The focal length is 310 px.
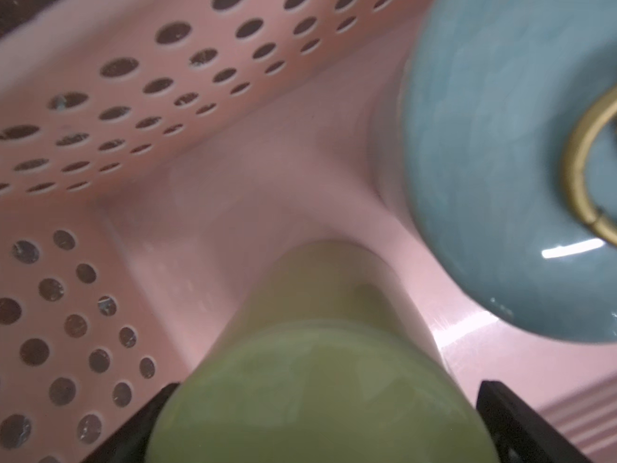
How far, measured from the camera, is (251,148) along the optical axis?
5.49 inches

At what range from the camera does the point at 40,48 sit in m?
0.06

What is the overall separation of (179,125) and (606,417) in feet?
0.79

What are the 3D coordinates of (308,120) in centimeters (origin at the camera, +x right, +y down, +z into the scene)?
(0.1, -4.5, 13.5)

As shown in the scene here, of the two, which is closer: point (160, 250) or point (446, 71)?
point (446, 71)

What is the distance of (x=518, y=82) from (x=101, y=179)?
0.15 m

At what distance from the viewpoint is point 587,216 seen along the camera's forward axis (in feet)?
0.14

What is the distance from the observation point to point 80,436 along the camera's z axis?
0.11 m

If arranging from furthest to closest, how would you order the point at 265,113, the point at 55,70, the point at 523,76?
the point at 265,113 → the point at 55,70 → the point at 523,76

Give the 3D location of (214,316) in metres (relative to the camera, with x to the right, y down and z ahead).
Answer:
(-0.044, 0.038, 0.158)

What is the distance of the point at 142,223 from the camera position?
15.1 centimetres

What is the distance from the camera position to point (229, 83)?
0.11m

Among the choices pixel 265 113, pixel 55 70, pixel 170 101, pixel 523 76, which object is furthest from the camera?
pixel 265 113

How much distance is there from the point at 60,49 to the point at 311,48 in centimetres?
7.7

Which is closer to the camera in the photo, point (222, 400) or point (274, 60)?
point (222, 400)

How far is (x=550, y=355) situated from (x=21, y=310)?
219mm

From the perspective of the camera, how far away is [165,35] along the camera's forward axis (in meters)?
0.07

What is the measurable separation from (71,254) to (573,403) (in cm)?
24.1

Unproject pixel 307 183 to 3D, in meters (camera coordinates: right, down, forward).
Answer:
(0.000, -0.020, 0.141)

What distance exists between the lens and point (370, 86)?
0.427 ft

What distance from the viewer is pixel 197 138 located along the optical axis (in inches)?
5.39

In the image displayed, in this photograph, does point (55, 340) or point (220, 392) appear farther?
point (55, 340)

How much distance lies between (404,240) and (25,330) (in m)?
0.14
